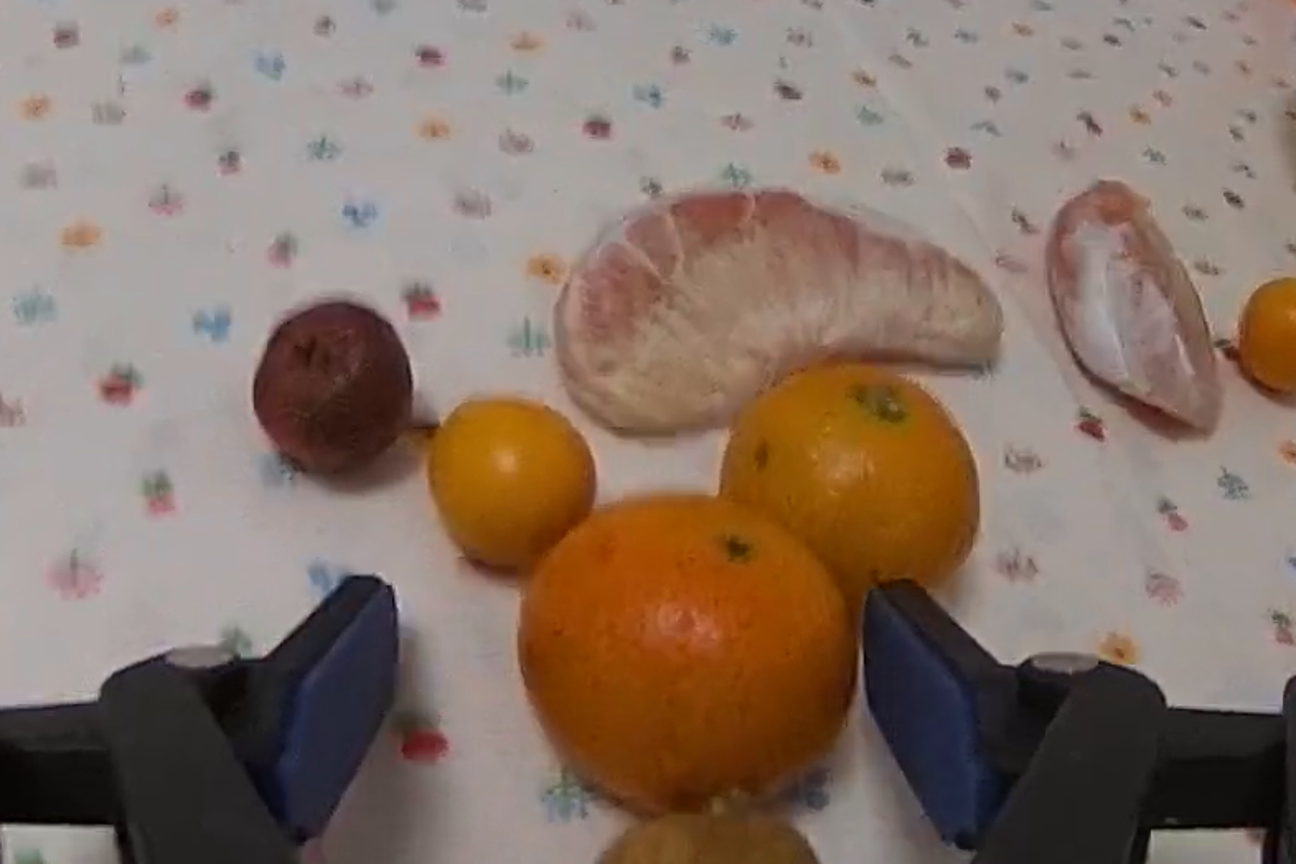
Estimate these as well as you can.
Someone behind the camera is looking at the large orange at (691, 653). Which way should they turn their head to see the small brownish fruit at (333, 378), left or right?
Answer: left
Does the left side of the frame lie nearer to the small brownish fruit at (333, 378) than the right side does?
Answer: yes
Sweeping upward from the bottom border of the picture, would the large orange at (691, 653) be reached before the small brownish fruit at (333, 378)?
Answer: yes
